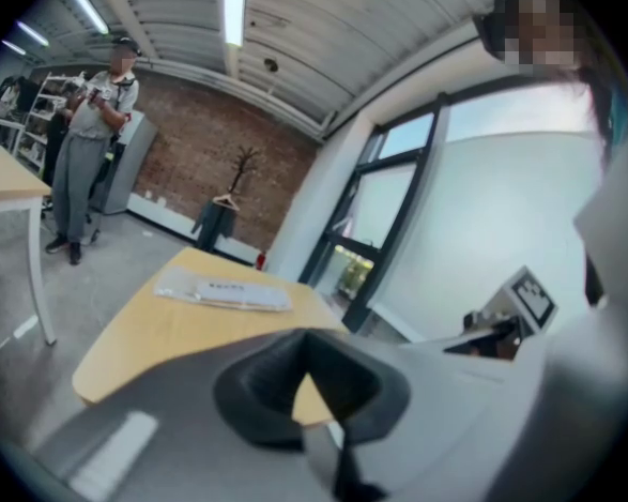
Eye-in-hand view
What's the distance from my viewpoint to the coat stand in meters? It's 2.05 metres away.
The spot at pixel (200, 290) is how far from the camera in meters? The camera is 0.33 metres from the spot at pixel (200, 290).
